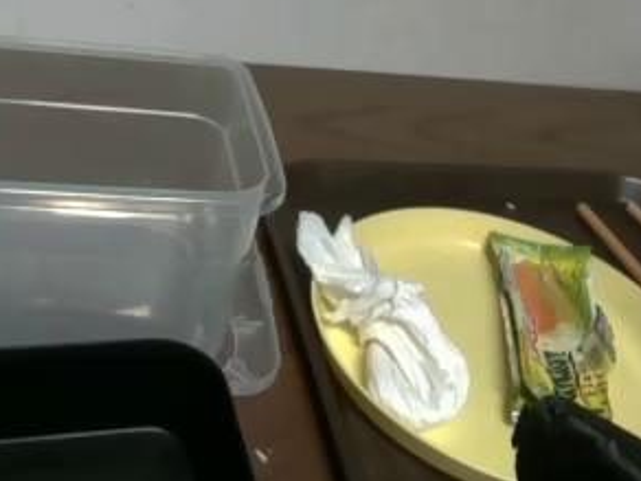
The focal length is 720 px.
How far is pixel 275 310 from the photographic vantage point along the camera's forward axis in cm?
35.6

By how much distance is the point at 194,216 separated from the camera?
0.833 ft

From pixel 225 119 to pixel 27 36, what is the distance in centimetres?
29.2

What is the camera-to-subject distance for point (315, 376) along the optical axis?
32.1 centimetres

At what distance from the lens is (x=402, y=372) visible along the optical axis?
1.040 feet

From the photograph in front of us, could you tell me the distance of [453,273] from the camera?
0.406 meters

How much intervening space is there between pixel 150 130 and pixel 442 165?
211 millimetres

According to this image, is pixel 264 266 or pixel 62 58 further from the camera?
pixel 264 266

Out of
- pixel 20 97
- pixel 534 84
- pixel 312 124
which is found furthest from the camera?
pixel 534 84

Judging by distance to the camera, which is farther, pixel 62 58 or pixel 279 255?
pixel 279 255

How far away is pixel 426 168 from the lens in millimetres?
484

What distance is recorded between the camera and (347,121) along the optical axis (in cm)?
54.4

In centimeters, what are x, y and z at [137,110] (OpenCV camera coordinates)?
(-9.4, -6.6, 35.2)

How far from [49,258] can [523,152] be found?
1.323ft

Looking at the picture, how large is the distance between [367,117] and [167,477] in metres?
0.357

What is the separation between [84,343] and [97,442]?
0.137ft

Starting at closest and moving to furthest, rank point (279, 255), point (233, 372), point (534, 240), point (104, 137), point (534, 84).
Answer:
point (233, 372) < point (104, 137) < point (279, 255) < point (534, 240) < point (534, 84)

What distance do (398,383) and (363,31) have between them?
14.93 inches

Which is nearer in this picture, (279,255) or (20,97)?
(20,97)

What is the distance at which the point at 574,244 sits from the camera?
0.460 metres

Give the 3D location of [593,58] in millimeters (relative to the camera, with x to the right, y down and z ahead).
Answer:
(245, -168, 682)

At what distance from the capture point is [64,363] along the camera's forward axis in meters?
0.253

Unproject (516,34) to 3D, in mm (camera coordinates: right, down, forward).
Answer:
(170, -183, 648)
